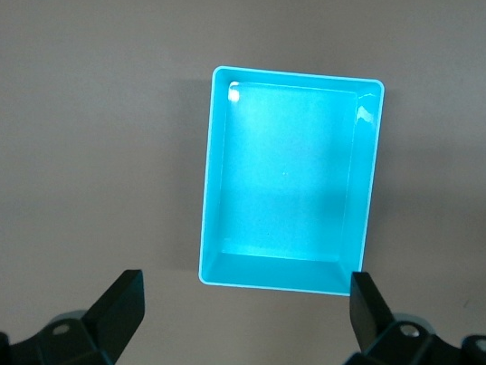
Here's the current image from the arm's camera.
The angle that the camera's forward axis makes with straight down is 11°.
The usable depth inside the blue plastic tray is 9.4 centimeters.
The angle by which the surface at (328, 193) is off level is 0°.
